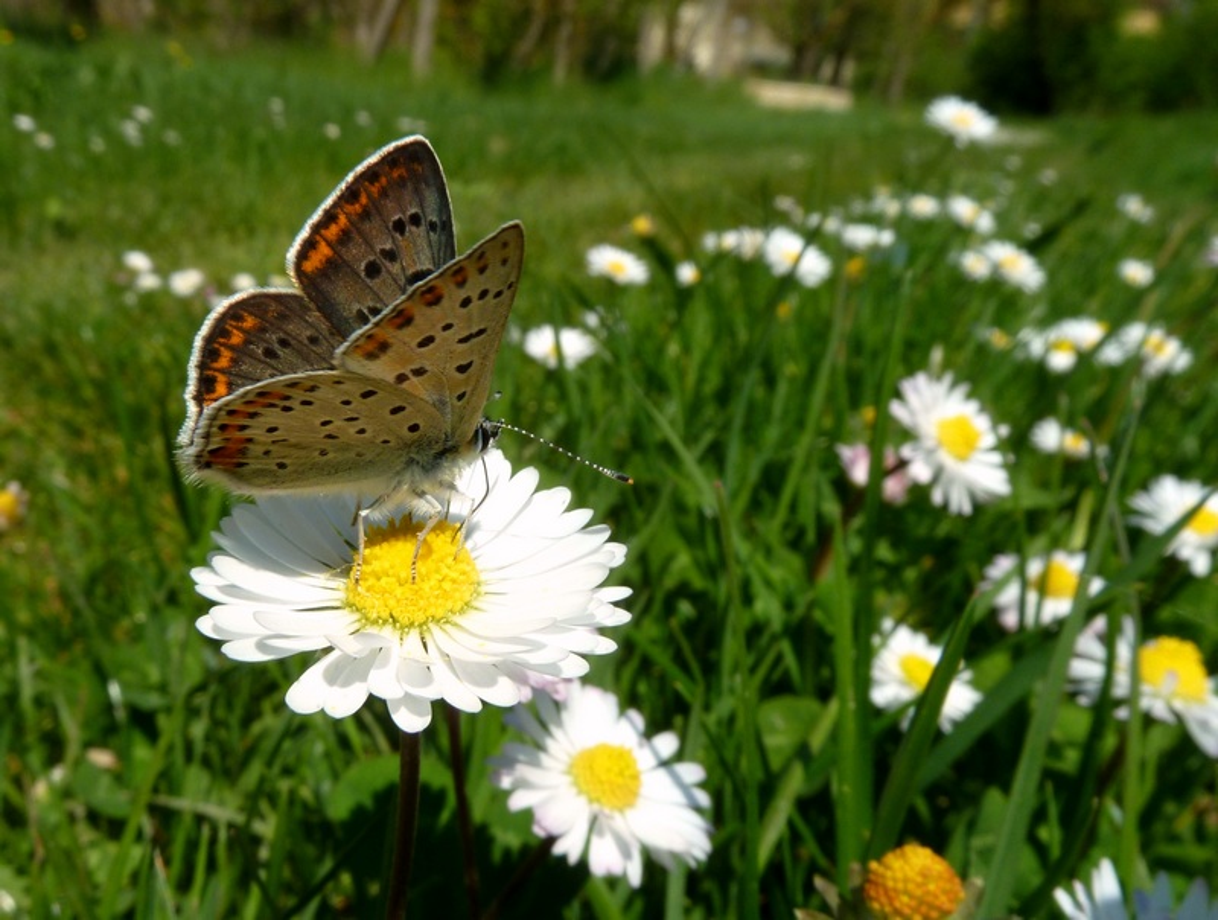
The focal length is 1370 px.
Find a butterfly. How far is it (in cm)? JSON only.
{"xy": [358, 349], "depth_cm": 7.6}
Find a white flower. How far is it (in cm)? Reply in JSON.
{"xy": [420, 616], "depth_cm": 7.6}
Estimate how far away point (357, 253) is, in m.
0.081
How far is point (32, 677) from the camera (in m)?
0.100
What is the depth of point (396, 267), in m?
0.083
